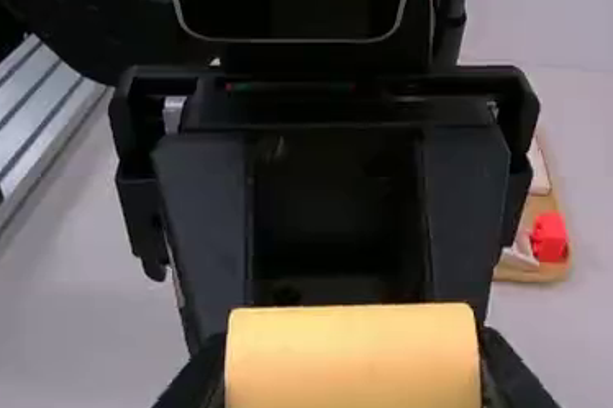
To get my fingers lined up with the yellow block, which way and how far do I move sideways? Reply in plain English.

I'd say 1 millimetre to the left.

